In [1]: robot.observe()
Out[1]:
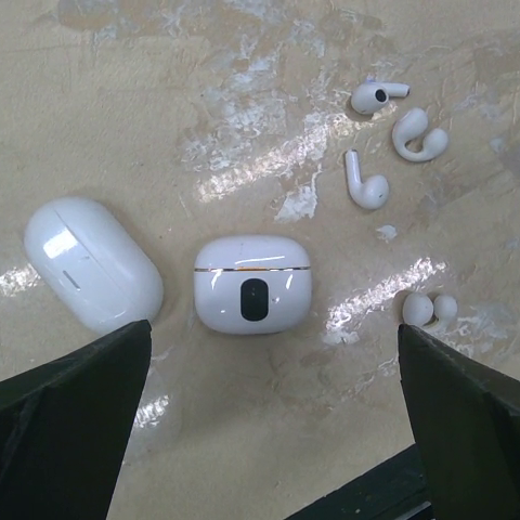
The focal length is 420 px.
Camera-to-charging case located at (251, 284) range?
About 0.185 meters
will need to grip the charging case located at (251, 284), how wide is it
About 0.052 meters
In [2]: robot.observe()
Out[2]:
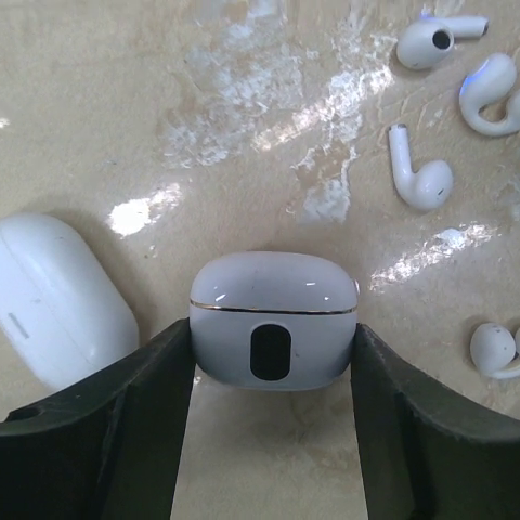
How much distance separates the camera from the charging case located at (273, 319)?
About 0.125 meters
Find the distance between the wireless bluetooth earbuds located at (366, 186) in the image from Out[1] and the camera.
About 0.204 meters
